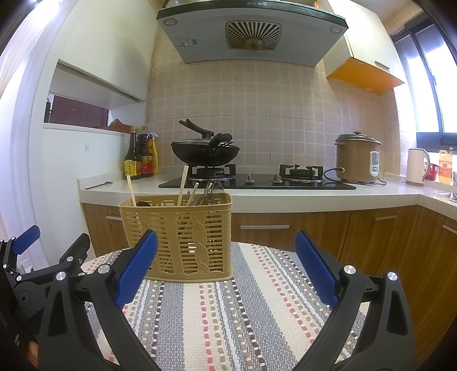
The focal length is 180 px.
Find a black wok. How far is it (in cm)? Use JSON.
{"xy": [218, 151], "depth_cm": 66.3}
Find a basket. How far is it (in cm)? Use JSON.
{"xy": [194, 236], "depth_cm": 25.9}
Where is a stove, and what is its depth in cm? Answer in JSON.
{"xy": [292, 177], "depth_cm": 74.3}
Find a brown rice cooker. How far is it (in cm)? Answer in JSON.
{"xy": [357, 151], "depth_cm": 68.4}
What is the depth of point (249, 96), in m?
0.988
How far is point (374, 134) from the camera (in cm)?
95.0
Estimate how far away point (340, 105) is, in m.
0.945
